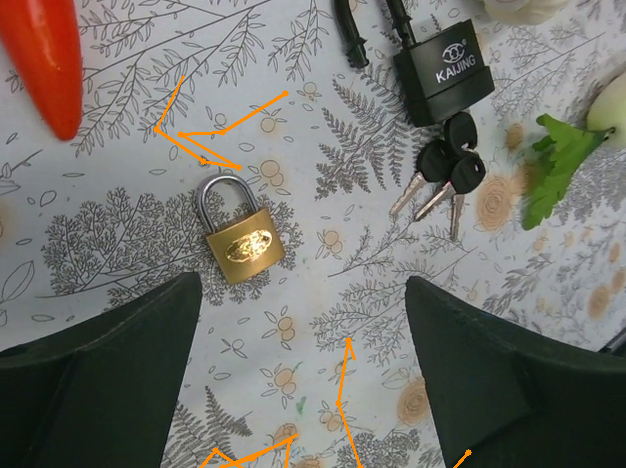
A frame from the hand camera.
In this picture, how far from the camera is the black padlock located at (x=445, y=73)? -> approx. 23.0 cm
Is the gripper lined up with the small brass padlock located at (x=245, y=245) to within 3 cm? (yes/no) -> no
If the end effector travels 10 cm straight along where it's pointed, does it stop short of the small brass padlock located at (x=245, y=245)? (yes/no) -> no
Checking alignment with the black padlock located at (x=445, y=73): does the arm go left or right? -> right
